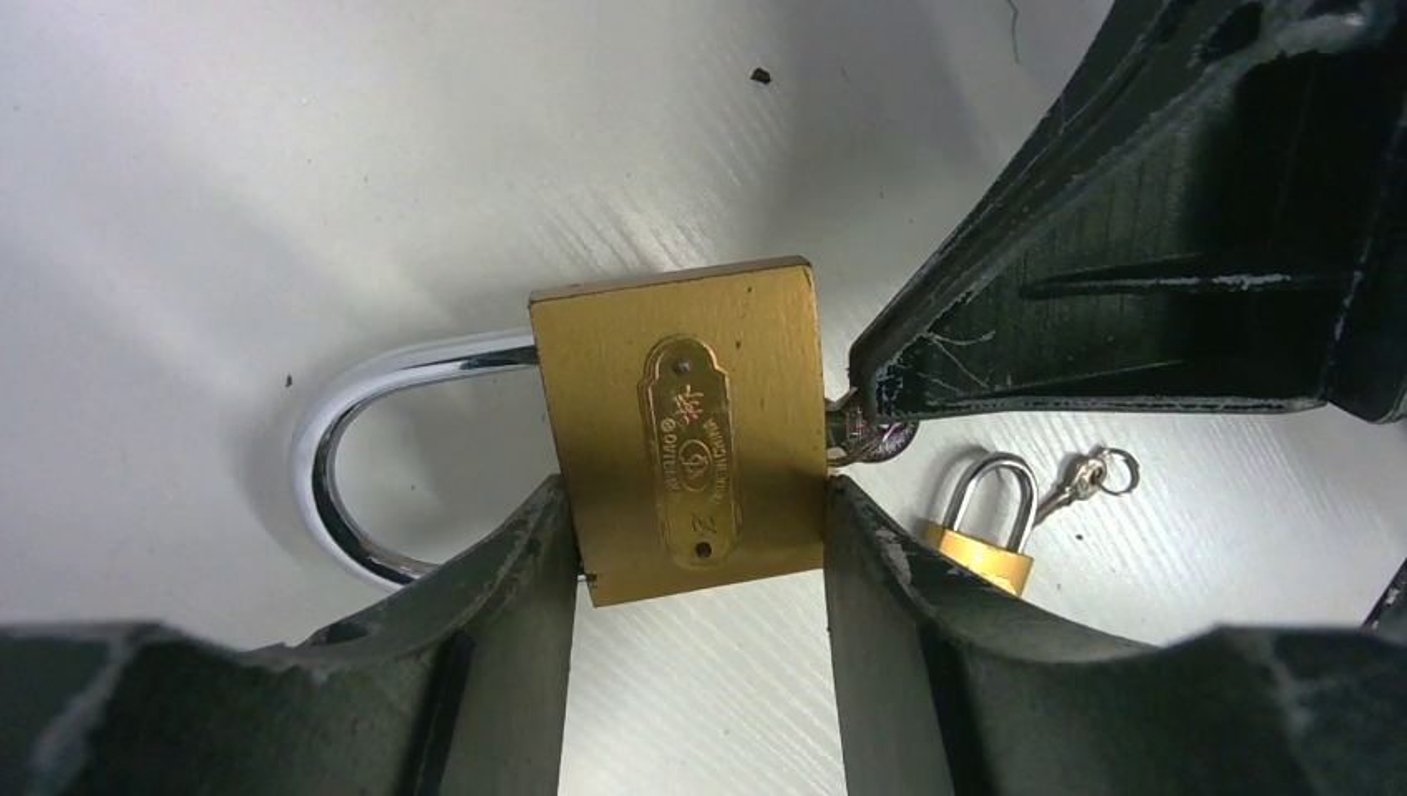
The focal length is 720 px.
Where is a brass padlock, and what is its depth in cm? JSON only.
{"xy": [676, 352], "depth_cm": 12.6}
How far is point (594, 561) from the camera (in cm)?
13.8
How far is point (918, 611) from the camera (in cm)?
8.3
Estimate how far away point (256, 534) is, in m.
0.140
